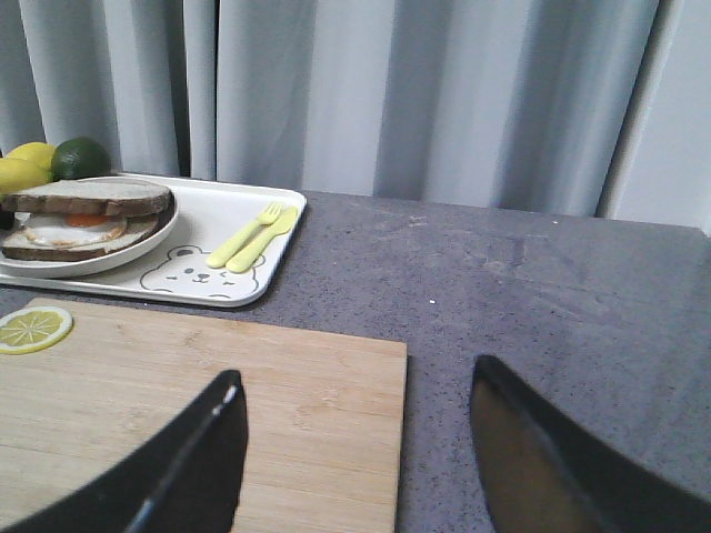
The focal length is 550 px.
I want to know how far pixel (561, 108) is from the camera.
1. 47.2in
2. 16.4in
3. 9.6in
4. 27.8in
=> 4
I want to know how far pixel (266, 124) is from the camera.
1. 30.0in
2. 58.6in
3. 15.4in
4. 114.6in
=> 1
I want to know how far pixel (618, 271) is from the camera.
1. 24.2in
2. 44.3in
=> 1
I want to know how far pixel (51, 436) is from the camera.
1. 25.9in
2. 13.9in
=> 2
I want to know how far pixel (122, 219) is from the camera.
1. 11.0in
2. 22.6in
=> 2
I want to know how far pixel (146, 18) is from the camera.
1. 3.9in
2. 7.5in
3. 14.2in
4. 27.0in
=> 4
